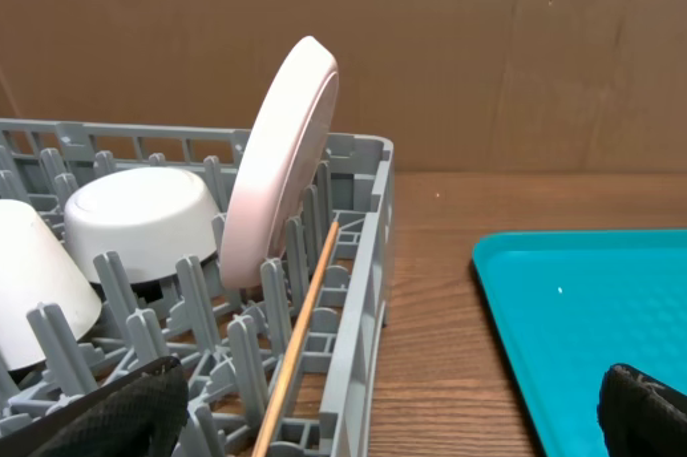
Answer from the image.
1. Please say whether the teal tray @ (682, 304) lies to the right of the robot's hand.
1. No
2. Yes
2. Yes
2. Estimate how much forward motion is left before the fingertips come level with the teal tray.
1. 143 millimetres
2. 242 millimetres
2. 242 millimetres
